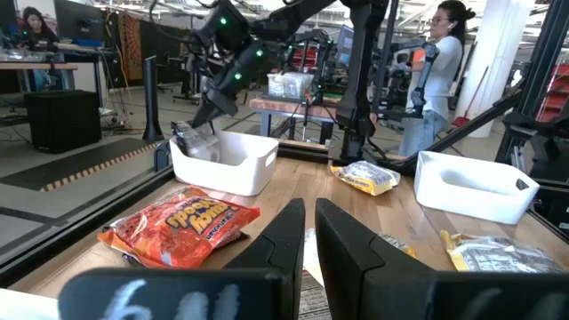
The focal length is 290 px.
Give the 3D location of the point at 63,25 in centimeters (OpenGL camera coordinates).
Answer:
(-271.2, 167.5, -346.7)

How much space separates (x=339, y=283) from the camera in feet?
0.248

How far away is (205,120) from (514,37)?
5.622m

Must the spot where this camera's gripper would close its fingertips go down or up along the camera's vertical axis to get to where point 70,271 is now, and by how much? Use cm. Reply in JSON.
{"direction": "down", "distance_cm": 10.4}

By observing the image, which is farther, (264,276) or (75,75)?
(75,75)

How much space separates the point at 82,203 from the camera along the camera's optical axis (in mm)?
2133

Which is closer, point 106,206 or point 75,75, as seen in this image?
point 106,206

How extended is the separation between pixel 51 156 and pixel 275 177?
328.4 cm

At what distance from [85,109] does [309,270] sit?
372.7cm

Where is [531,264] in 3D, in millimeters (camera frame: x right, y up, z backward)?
(306, -127, -357)

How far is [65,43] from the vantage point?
11.612 ft

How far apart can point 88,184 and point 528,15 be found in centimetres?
609.6

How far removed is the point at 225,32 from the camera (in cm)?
50.4

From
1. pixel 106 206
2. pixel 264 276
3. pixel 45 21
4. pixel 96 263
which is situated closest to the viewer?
pixel 264 276

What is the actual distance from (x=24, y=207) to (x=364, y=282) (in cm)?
271.5

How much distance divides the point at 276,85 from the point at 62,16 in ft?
10.618

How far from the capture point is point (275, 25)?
0.522 meters

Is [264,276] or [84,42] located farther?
[84,42]

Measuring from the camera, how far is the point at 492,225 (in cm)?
52.5

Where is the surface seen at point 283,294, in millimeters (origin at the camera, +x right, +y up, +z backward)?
(0, -16, -36)

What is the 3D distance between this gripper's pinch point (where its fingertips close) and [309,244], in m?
0.318

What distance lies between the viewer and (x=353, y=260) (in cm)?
6.5

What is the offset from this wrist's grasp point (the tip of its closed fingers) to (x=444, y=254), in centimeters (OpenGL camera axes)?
(22.5, -11.8, -31.7)

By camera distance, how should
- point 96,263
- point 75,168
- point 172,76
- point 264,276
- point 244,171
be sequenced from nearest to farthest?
point 264,276, point 96,263, point 244,171, point 75,168, point 172,76

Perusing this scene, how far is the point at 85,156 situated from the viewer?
298.3cm

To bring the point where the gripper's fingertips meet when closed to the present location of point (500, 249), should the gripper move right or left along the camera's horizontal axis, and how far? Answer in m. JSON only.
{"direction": "right", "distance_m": 0.277}

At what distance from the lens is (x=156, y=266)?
0.289 meters
